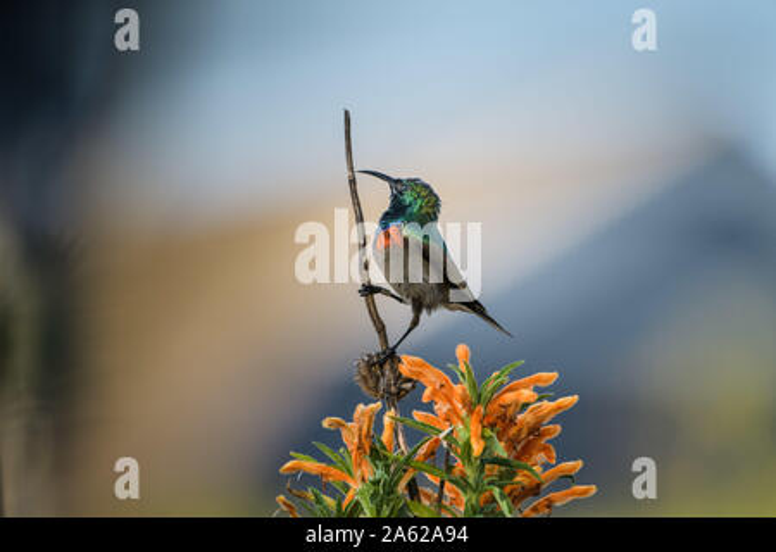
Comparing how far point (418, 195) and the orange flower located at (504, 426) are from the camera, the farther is point (418, 195).
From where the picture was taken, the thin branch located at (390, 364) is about 58.3 centimetres away.
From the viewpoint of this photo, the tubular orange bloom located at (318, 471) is 56.7 centimetres away.
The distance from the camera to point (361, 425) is 55.4 centimetres.
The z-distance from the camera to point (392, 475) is 53.7 centimetres.
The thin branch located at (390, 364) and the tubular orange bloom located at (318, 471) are 6.5 centimetres apart.
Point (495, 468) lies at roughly 54.4 centimetres from the camera.
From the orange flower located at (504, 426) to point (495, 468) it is 2.0 centimetres.
